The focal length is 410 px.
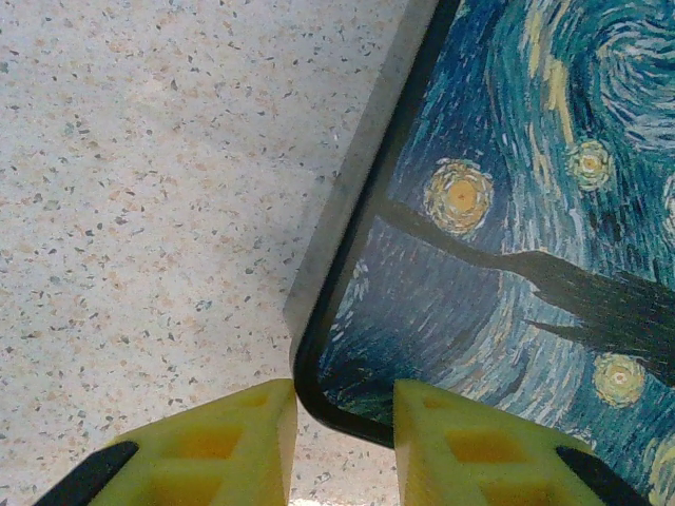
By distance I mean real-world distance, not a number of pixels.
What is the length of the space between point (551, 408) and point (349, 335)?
54mm

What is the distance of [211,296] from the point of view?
166 mm

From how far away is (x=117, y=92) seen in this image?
159 mm

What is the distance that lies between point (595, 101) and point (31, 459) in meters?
0.220

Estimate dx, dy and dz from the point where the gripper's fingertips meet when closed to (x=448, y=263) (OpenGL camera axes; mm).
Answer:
(24, 32, -1)

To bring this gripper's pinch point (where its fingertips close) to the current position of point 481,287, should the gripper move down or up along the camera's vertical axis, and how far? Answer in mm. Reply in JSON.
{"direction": "up", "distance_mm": 26}

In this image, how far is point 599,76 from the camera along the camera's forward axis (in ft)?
0.323

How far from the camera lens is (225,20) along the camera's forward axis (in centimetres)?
16.6

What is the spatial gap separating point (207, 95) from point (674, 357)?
17.7cm

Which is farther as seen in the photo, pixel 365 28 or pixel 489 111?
pixel 365 28

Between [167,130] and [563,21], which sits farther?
[167,130]

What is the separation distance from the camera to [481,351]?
95mm

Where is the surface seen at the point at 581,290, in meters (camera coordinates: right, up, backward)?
(0.060, -0.009, -0.099)

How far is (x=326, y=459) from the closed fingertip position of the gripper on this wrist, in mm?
99

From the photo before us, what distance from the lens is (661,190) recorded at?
0.103 meters

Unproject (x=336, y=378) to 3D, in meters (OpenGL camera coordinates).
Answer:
(0.000, -0.028, -0.091)

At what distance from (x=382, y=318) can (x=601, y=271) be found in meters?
0.057

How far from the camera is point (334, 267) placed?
0.092m

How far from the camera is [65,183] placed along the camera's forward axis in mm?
156

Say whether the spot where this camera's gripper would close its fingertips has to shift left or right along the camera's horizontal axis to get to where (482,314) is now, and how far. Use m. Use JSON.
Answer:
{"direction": "right", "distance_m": 0.032}

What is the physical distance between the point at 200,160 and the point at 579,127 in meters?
0.132

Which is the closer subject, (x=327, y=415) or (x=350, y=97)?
(x=327, y=415)

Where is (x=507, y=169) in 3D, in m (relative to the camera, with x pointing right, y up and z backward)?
(0.040, 0.019, -0.095)

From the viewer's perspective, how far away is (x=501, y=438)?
0.068m

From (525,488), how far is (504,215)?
58mm
